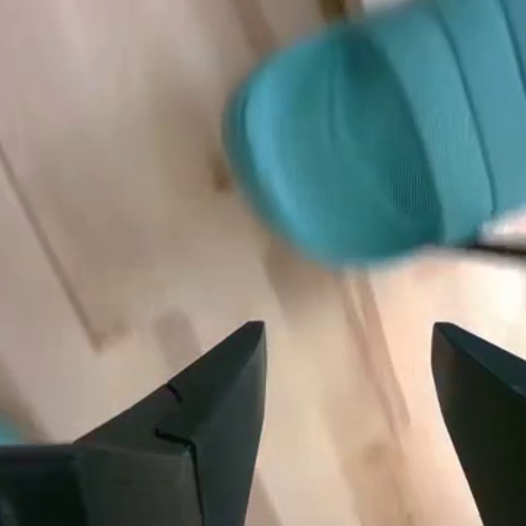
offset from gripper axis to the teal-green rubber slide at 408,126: Right: 0.9 inches / up: 1.5 inches
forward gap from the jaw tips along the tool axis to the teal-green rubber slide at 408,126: 3.5 inches
